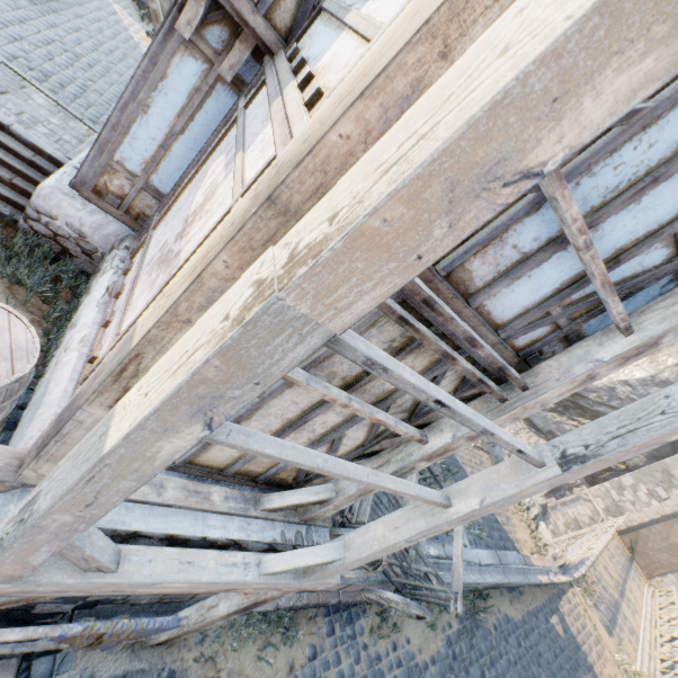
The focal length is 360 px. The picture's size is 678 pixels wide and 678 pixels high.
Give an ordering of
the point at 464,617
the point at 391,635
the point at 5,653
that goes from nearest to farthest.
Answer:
the point at 5,653 < the point at 391,635 < the point at 464,617

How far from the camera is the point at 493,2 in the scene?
109 centimetres

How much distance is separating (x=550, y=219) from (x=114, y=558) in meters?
3.80

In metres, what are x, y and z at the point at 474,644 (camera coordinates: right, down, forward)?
(3.33, 7.50, 8.98)

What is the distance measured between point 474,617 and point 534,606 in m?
3.23

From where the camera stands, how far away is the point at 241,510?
12.5 feet

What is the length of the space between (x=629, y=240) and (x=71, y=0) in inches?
601

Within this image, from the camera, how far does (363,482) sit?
2415 millimetres

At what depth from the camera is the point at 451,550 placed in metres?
8.14

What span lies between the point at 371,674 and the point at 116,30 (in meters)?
18.5

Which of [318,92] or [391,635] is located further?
[391,635]

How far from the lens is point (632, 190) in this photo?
2101 millimetres

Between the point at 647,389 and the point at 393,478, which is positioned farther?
the point at 647,389

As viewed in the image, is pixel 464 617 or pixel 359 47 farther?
pixel 464 617

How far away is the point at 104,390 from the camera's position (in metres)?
2.05

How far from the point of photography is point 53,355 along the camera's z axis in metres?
4.07

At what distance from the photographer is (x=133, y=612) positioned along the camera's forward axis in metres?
5.30

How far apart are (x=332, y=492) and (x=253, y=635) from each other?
4.07 meters

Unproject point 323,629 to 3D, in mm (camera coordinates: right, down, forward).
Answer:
(-293, 5583, 7044)

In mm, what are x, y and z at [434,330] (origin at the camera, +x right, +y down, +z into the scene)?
(716, -67, 2710)

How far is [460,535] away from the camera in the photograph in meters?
6.09

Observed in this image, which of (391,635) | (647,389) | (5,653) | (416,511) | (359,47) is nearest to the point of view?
(359,47)

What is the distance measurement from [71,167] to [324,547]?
5.80 m
